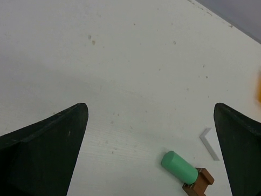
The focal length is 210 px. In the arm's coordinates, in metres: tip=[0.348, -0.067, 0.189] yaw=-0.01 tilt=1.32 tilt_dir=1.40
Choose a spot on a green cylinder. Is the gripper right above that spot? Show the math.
Green cylinder: at (179, 166)
Spot straight below the gripper: (83, 148)
Offset right in the picture ≈ 0.149 m
Offset up in the picture ≈ -0.020 m
Picture right, in the arm's axes = (cos(yaw), sin(yaw)) = (cos(-0.01), sin(-0.01)) = (1.000, -0.010)
Picture up, in the arm's axes = (-sin(yaw), cos(yaw)) = (0.010, 1.000)
Move = offset right × picture right + offset up × picture up = 0.149 × (1.000, -0.010) + (-0.020) × (0.010, 1.000) = (0.149, -0.021) m
New position = tip + move = (0.348, -0.067) + (0.149, -0.021) = (0.497, -0.088) m
Length of the move = √(0.149² + (-0.021)²) = 0.150 m
Lined up (within 0.02 m)? 0.150 ≥ 0.02, so no
